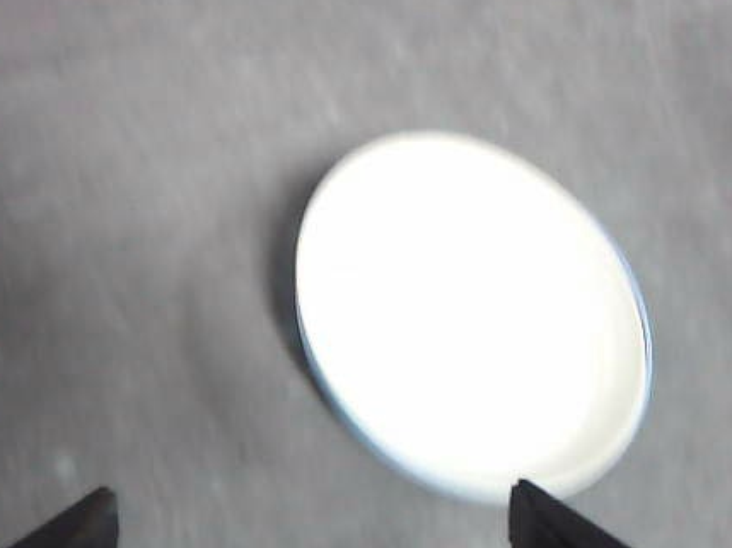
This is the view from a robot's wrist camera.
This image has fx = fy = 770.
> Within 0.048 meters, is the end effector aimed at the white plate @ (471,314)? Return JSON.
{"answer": false}
